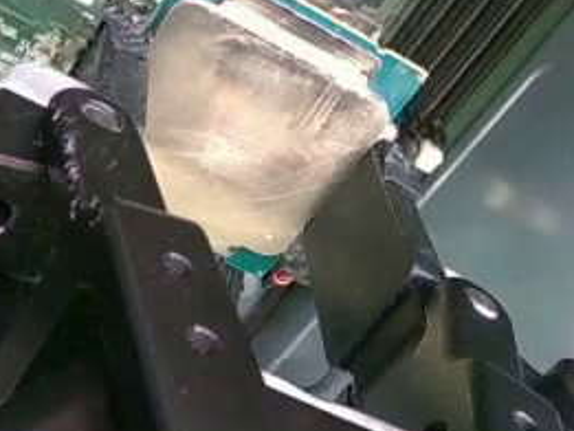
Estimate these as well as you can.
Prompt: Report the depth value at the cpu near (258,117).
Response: The cpu near (258,117) appears at a camera distance of 5.7 in.

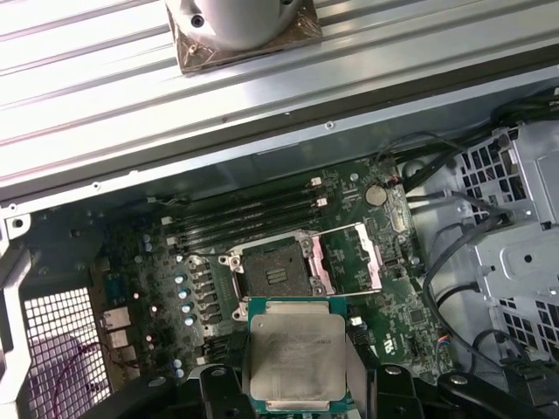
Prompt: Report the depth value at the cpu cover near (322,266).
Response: The cpu cover near (322,266) appears at a camera distance of 13.0 in.

